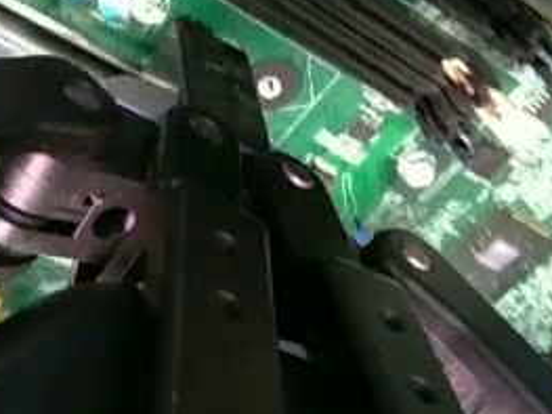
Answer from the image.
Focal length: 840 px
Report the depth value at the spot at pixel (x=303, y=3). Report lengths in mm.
153 mm
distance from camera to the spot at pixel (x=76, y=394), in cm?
7.5 cm
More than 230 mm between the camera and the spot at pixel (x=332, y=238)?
nope
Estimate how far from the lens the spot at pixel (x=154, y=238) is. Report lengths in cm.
9.6 cm
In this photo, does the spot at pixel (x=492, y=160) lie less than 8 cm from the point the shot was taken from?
nope
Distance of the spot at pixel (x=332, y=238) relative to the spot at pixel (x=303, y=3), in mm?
53 mm
